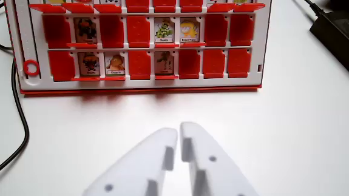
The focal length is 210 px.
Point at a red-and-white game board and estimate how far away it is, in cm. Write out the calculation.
Location: (139, 30)
Edge pixels: (11, 31), (267, 31)
Span in the image = 267 − 11 = 256 px
Actual span ≈ 30.6 cm
Distance from the camera = focal length × actual span / span in the image = 210 × 30.6 / 256 = 25.1 cm
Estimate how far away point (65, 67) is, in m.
0.260
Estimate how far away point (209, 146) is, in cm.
8.5
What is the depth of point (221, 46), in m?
0.264
